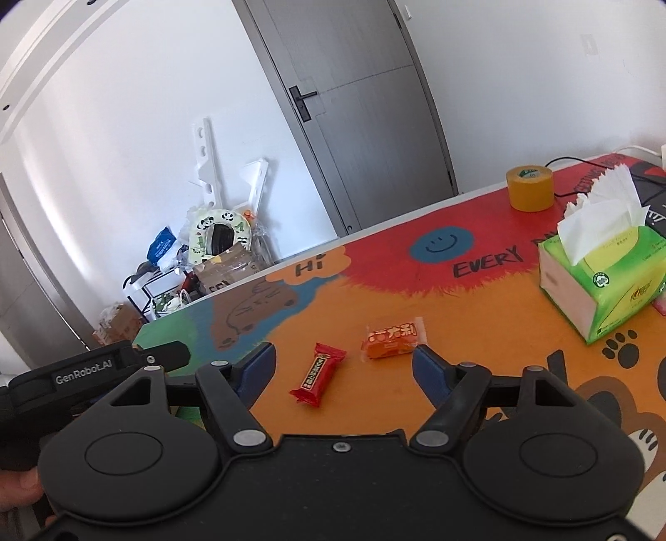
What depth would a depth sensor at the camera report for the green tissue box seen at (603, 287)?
around 0.178 m

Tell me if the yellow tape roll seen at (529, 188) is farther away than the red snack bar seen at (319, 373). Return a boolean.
true

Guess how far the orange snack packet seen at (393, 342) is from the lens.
around 0.286 m

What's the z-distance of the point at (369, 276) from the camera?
around 0.427 m

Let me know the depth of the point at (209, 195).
around 1.722 m

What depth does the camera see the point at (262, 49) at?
around 1.393 m

